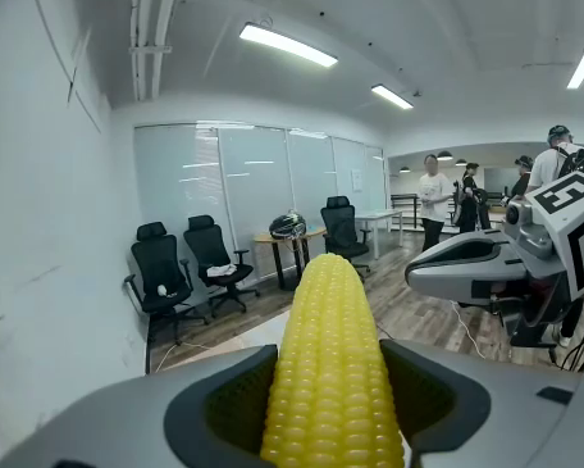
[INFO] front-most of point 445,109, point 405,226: point 445,109
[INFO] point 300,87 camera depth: 306 centimetres
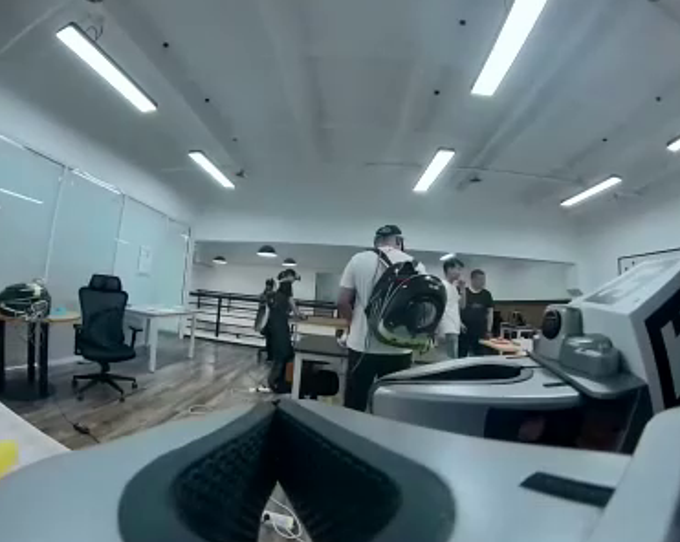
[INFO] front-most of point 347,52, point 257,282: point 347,52
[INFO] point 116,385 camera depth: 188 centimetres
